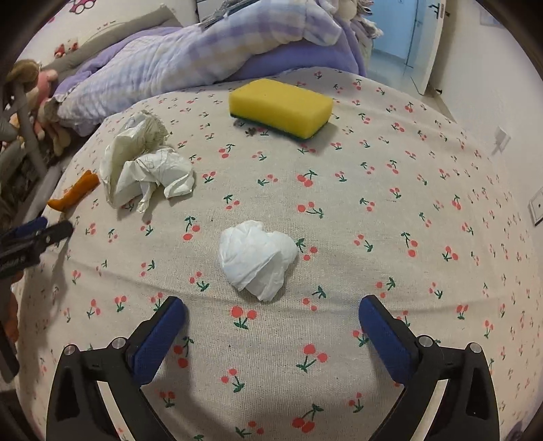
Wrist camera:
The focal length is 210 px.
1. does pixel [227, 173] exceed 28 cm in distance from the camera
Nope
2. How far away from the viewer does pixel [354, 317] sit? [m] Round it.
About 0.10 m
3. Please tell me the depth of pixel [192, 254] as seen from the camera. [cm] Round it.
About 12 cm
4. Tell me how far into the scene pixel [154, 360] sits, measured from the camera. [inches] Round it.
About 3 in
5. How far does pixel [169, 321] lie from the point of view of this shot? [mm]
About 86 mm
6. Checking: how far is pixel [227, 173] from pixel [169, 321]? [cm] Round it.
About 11 cm
